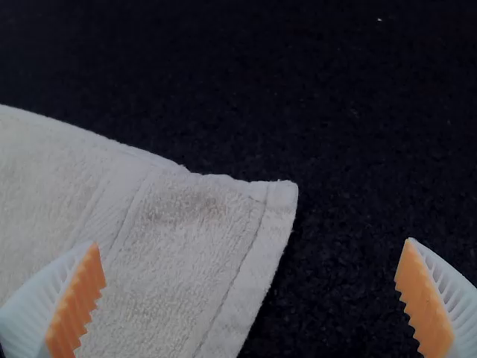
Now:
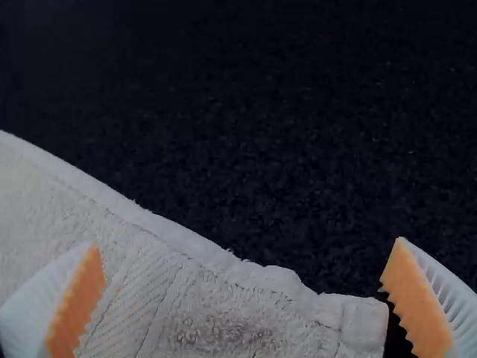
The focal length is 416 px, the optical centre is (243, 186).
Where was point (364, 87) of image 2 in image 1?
[270, 61]
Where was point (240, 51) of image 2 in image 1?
[183, 40]
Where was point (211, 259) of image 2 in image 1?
[168, 167]
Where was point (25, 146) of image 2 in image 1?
[18, 112]
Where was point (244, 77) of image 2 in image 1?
[186, 57]
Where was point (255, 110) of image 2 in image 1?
[194, 77]
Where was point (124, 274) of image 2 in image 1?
[108, 183]
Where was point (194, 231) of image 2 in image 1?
[156, 152]
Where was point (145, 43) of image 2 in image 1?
[111, 35]
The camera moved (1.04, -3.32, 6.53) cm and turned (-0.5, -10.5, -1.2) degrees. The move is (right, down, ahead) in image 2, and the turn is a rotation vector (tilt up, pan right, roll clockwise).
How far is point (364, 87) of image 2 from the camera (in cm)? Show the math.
In image 1: (270, 61)
Lens distortion: too large to triangulate
Estimated depth: about 14.7 cm
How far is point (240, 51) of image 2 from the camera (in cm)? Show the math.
In image 1: (183, 40)
Lens distortion: too large to triangulate
Estimated depth: about 17.6 cm
